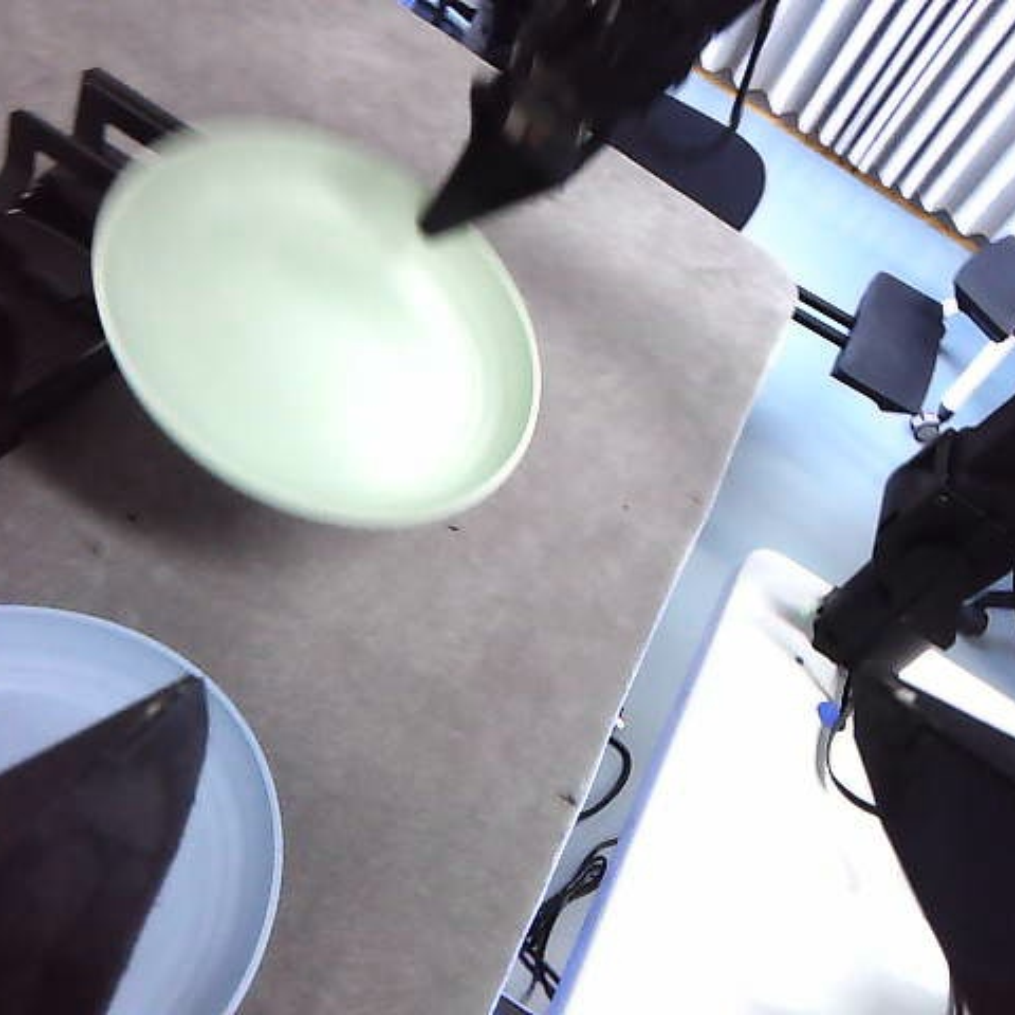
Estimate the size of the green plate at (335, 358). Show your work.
Real span: about 20.4 cm
Opposite edges: (125, 172), (501, 480)
Span in the image = sqrt((501 - 125)^2 + (480 - 172)^2) = 486 px
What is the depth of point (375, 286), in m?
0.478
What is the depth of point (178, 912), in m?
0.356
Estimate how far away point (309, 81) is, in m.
0.759
